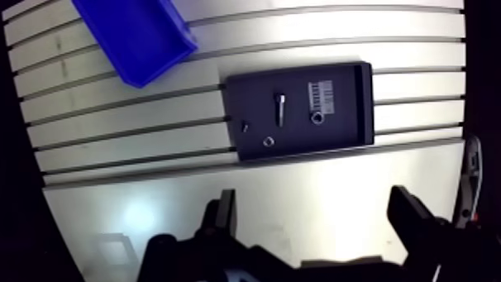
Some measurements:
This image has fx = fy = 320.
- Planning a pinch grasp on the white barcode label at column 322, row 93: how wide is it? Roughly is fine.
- 4 centimeters
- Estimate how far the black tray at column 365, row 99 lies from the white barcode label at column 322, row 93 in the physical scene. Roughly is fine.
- 7 centimeters
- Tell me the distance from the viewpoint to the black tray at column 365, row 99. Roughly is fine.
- 44 centimeters
